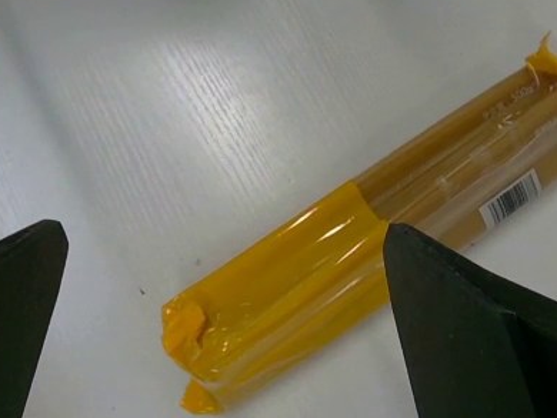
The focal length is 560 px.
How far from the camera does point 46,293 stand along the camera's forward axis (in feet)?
0.449

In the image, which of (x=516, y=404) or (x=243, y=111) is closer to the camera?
(x=516, y=404)

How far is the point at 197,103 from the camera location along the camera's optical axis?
351 mm

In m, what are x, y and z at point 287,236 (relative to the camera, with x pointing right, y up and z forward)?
(0.005, -0.015, 0.314)

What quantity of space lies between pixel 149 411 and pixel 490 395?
283 millimetres

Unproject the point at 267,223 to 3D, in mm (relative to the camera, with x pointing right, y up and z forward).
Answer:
(-7, -8, 344)

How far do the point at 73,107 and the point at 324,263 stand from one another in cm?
18.9

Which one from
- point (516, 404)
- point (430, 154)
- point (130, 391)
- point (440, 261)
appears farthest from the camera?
point (130, 391)

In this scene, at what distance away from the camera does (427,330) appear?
0.120 metres

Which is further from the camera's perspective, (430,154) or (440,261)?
(430,154)

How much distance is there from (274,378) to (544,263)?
172mm

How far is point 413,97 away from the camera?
13.76 inches

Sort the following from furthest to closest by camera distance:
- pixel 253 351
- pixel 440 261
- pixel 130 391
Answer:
1. pixel 130 391
2. pixel 253 351
3. pixel 440 261

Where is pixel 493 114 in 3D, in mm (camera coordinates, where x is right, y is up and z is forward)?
(119, 53, 314)

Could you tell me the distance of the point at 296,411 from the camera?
13.20 inches

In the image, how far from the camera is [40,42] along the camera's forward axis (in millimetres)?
355

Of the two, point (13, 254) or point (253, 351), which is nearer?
point (13, 254)

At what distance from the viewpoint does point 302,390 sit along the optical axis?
0.336 meters

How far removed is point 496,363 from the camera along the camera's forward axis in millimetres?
89

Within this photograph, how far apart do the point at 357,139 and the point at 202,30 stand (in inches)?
4.81

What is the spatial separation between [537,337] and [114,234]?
0.299 meters

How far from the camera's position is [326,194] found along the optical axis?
0.345 meters

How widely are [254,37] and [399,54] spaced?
0.092 meters
